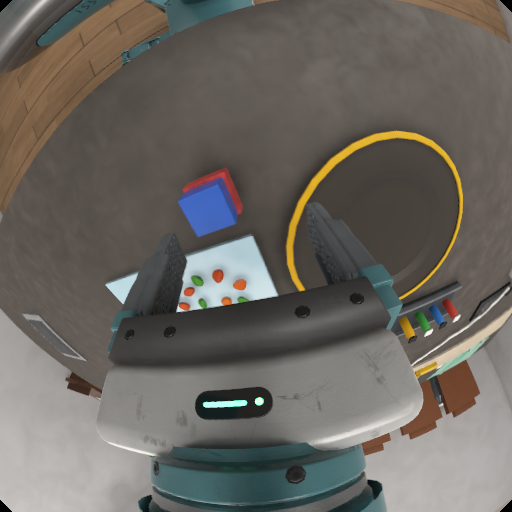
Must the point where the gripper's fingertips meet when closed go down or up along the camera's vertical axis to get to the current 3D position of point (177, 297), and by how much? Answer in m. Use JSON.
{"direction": "down", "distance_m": 0.042}

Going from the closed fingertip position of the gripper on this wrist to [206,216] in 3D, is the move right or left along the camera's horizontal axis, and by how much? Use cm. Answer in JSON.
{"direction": "left", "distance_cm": 3.7}

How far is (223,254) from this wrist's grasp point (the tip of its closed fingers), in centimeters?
14.4

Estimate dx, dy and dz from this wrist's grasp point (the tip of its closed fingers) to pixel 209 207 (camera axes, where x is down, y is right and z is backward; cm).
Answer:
(-2.9, -3.3, -3.9)

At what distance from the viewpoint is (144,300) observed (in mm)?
93

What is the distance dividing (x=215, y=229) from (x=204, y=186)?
4.4 cm

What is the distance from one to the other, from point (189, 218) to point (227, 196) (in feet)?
0.140

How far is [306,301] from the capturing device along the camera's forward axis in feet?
0.210

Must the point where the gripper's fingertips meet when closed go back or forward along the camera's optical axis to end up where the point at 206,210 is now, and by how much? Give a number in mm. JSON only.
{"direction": "forward", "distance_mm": 41}

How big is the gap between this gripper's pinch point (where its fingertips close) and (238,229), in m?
0.127

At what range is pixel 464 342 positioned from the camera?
620 mm

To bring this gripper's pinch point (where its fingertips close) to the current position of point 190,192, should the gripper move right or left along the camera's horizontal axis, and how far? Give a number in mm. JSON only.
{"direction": "left", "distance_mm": 53}

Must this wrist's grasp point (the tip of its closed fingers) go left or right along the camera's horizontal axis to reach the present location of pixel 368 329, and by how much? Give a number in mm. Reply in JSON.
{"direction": "right", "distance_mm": 42}

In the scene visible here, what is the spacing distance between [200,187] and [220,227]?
0.144 feet

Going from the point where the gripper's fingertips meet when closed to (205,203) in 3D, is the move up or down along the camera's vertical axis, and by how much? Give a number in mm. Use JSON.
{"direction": "up", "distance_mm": 32}

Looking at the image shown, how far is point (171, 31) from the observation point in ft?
1.198

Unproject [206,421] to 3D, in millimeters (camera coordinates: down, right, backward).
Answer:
(39, -12, -39)

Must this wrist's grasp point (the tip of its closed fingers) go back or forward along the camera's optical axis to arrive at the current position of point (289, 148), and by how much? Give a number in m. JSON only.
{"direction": "forward", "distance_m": 0.062}

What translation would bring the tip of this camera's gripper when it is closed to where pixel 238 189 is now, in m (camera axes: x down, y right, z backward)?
(-0.063, -0.011, -0.091)

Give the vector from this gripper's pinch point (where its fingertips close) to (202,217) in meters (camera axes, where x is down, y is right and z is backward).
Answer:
(-0.021, -0.041, -0.045)
